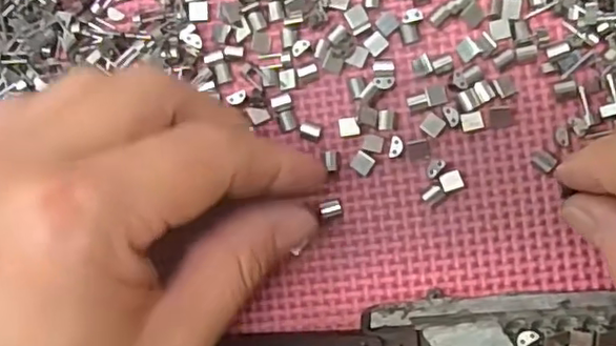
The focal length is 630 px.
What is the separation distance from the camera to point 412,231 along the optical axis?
0.655ft

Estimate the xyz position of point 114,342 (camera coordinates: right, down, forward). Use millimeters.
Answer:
(-42, 36, 135)

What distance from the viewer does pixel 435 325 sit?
0.18 metres

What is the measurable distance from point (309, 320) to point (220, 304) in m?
0.05

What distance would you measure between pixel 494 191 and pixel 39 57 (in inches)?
6.26

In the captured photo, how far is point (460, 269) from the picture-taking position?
0.645 feet

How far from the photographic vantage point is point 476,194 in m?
0.20

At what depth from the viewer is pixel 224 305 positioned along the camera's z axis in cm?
16.2

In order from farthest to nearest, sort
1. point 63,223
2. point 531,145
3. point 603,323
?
point 531,145, point 603,323, point 63,223

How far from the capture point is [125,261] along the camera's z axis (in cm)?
13.3

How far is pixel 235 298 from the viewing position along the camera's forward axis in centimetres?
16.5

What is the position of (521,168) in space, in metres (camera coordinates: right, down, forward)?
(0.067, -0.001, 0.197)

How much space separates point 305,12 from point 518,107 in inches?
2.98

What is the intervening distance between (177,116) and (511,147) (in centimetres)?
10.4

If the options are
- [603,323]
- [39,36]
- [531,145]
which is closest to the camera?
[603,323]

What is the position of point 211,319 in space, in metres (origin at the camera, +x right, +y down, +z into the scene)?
(-0.024, 0.037, 0.158)

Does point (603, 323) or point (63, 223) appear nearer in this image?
point (63, 223)

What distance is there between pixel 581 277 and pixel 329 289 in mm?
78

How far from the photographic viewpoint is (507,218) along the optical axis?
196 mm

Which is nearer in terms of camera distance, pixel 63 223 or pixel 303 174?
pixel 63 223

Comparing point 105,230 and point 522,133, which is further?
point 522,133

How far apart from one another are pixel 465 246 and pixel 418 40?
68mm

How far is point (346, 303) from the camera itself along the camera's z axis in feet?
0.66
